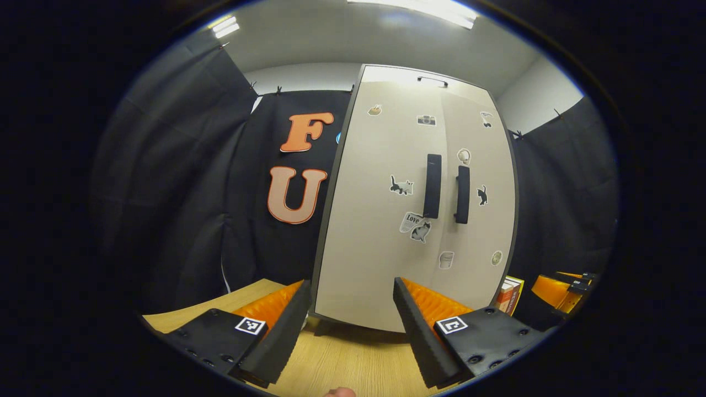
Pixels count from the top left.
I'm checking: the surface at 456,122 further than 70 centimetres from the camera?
No.
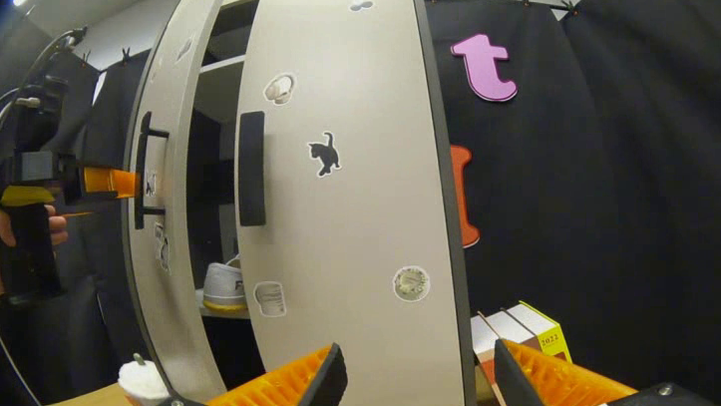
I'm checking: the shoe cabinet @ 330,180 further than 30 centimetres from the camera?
Yes.
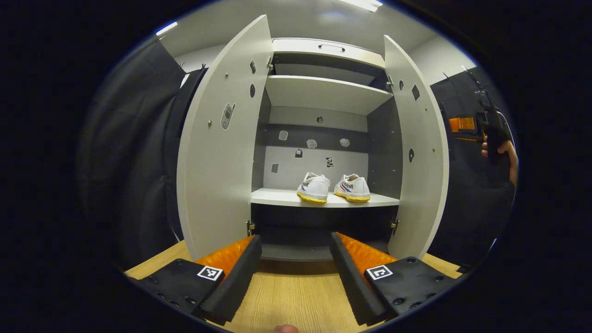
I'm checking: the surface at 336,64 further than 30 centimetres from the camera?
Yes.
